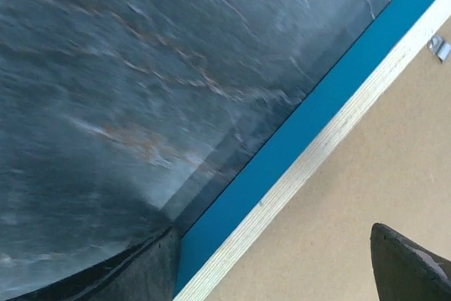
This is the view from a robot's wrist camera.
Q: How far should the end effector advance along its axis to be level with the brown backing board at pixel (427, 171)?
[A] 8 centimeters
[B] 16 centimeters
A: [A]
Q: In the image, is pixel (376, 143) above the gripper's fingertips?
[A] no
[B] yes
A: [B]
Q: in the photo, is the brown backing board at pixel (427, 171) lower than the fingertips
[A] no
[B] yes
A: [A]
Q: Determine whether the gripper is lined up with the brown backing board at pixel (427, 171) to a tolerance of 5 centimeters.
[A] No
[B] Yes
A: [A]
